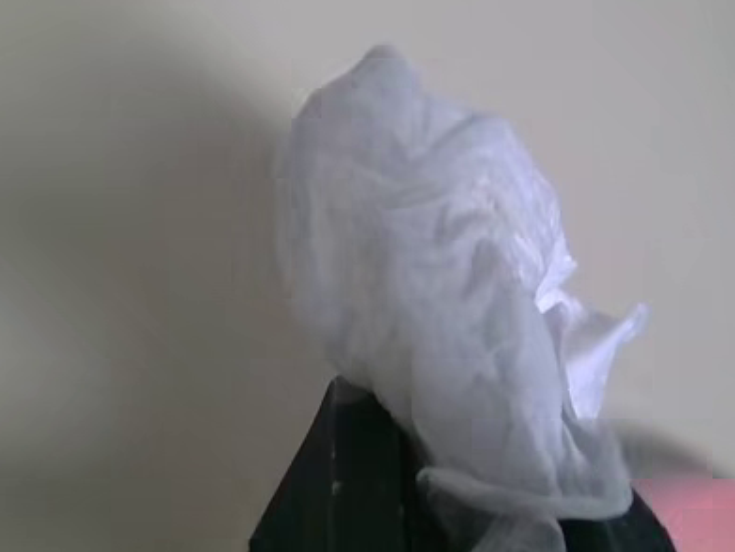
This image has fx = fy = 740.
distance from point [495, 166] to the crumpled tissue near [446, 318] is roughly 0.9 inches
The camera's distance to point [527, 310] comes out to 2.6 inches.
The estimated depth of the crumpled tissue near [446, 318] from the camera is 2.6 inches.
Taking depth into account, point [354, 156] and point [337, 109] are 0.3 inches apart.
A straight line from point [358, 94] to point [527, 310] would be 1.3 inches long.
